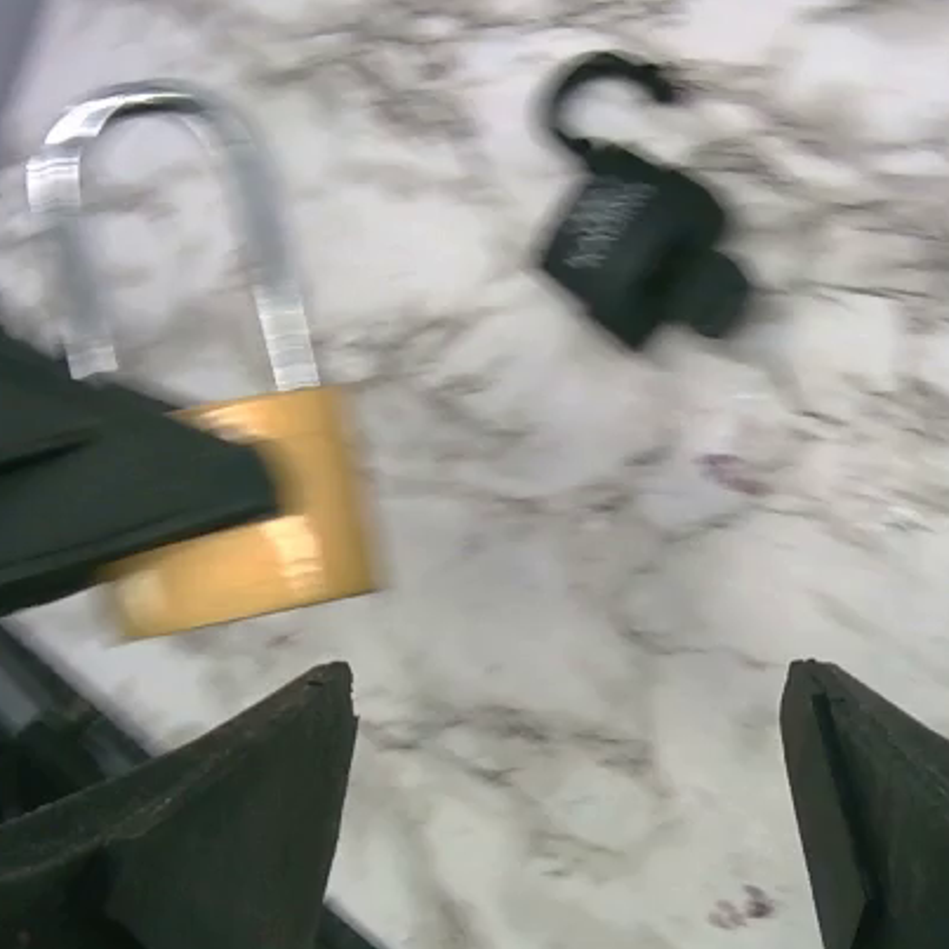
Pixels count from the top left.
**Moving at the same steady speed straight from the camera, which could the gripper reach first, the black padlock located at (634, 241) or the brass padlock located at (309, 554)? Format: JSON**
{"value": "the brass padlock"}

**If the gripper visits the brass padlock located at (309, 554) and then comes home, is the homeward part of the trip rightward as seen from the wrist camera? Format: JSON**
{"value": "yes"}

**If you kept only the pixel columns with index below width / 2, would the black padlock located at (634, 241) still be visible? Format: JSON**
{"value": "no"}

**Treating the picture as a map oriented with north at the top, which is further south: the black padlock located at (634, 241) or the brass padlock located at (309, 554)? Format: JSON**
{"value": "the brass padlock"}

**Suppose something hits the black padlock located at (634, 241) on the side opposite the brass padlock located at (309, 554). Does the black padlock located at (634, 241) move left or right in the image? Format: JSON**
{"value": "left"}

